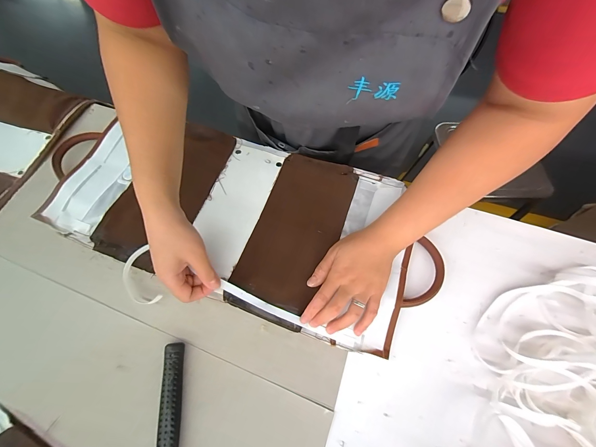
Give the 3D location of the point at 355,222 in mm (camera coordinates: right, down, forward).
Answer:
(83, -1, 379)

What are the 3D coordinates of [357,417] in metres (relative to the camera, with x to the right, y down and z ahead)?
(0.065, 0.211, 0.289)

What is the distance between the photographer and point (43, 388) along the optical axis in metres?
0.296

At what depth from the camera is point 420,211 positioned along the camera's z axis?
29.7 centimetres

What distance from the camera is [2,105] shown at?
1.597ft

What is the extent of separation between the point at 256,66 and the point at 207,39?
46 mm

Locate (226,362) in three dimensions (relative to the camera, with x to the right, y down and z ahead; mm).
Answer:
(-84, 164, 312)

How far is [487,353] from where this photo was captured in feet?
1.019

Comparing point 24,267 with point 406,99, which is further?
point 24,267

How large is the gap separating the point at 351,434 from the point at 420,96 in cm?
33.4

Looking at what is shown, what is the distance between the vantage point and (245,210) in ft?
1.302

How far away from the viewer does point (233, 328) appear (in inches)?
13.00

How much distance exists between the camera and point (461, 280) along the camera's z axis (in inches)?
14.39

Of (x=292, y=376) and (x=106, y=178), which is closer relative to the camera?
(x=292, y=376)

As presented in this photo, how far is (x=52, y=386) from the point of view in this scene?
29.7 cm

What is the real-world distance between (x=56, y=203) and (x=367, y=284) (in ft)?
1.512

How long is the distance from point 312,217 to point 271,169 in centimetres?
10.9

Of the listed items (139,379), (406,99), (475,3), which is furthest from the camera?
(139,379)

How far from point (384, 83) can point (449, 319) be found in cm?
29.6

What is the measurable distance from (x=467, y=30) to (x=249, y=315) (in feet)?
1.088

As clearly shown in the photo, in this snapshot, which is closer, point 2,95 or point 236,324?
point 236,324

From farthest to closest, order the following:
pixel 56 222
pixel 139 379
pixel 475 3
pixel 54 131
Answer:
1. pixel 54 131
2. pixel 56 222
3. pixel 139 379
4. pixel 475 3

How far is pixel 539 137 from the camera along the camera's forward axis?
0.791 ft
